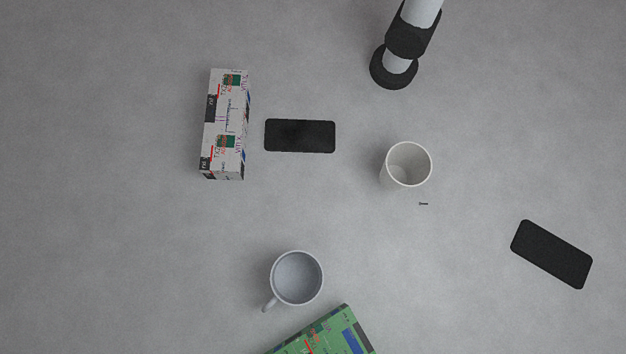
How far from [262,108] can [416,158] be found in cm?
32.8

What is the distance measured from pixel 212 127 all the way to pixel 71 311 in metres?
0.407

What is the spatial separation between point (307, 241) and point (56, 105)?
0.577 meters

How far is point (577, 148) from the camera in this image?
2.536ft

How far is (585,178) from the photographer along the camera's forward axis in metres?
0.757

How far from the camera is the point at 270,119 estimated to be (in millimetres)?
741

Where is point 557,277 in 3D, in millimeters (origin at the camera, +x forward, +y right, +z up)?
(695, 471, -194)

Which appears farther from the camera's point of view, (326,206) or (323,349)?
(326,206)

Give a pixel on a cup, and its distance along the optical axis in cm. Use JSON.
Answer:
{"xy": [405, 167], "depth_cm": 72.3}

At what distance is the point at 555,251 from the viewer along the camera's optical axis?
27.77 inches

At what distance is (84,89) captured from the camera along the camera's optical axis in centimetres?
74.3

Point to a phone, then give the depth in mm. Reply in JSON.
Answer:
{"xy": [551, 254], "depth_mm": 704}

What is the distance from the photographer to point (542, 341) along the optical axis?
670mm

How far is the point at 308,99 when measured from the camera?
0.766 m

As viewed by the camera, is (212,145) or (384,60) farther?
(384,60)

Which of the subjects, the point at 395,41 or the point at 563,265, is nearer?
the point at 395,41

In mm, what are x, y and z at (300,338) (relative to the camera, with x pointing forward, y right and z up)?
(596, -20, -266)

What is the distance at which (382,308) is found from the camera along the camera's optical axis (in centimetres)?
66.9

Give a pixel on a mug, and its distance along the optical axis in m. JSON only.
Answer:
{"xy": [295, 279], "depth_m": 0.669}

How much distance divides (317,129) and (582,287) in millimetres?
594
